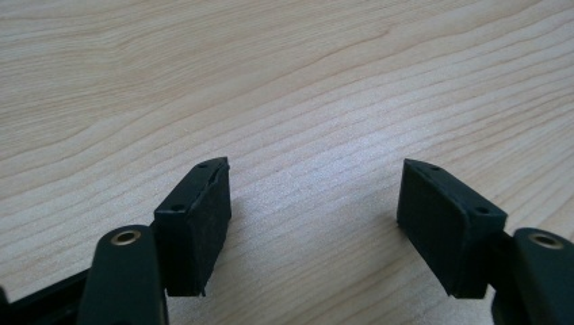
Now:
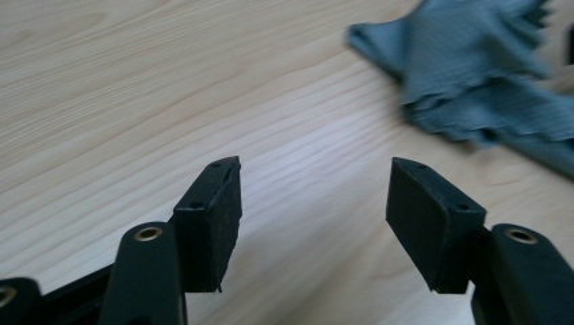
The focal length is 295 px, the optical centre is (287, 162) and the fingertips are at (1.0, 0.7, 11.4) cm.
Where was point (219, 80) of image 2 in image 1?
[353, 40]
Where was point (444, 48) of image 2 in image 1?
out of view
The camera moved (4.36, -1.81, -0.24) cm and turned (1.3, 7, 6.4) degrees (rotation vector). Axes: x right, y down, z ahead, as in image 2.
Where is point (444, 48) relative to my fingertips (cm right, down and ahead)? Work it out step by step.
In image 1: out of view, so can't triangulate
Estimated depth ≈ 15.4 cm
Right of the camera ≈ 8.3 cm
Down from the camera ≈ -6.1 cm
Offset = (right, down, depth) - fingertips = (8.3, -6.1, 15.4) - (1.0, 0.7, 11.4) = (7.3, -6.8, 4.0) cm
Between the fingers? no
